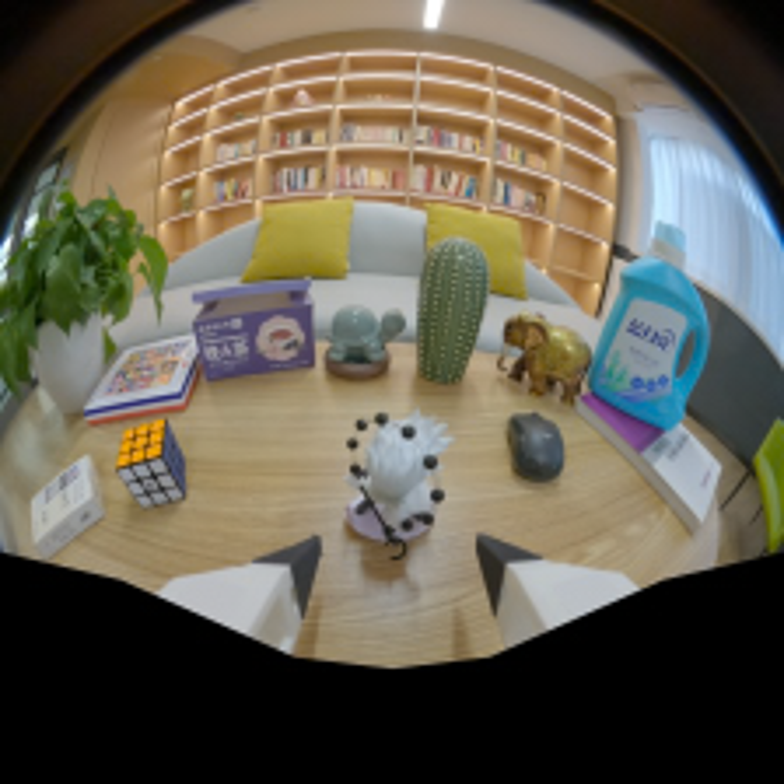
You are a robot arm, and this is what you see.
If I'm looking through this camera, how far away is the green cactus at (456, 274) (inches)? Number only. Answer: 12.2
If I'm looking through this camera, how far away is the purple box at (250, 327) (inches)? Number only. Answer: 13.7
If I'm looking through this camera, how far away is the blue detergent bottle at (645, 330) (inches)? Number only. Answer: 10.6
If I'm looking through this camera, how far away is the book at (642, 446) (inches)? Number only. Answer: 10.6
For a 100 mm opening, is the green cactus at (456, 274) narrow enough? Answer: yep
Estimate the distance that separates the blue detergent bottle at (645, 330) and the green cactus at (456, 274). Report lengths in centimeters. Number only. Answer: 25.0
